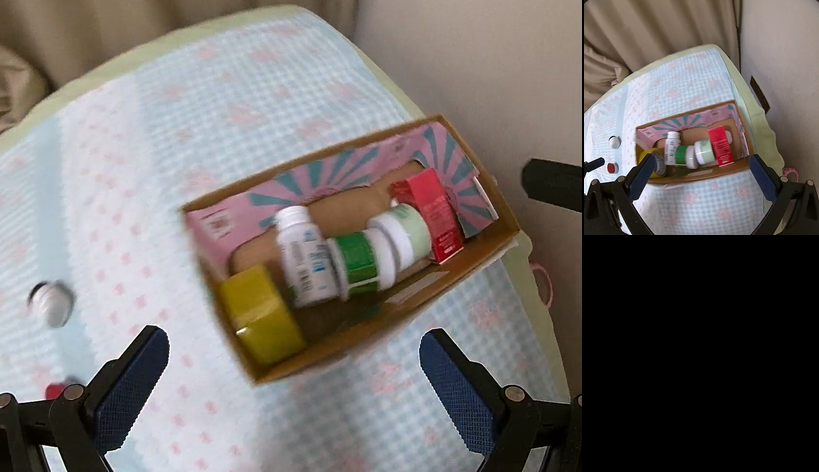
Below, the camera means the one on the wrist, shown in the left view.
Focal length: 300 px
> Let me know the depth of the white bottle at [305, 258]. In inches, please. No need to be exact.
12 inches
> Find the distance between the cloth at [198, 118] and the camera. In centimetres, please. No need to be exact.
46 centimetres
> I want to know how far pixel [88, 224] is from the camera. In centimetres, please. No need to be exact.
40 centimetres
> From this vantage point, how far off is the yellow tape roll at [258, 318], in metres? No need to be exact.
0.24 metres
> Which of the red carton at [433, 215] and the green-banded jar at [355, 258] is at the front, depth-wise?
the green-banded jar
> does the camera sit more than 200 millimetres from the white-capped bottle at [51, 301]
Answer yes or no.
yes
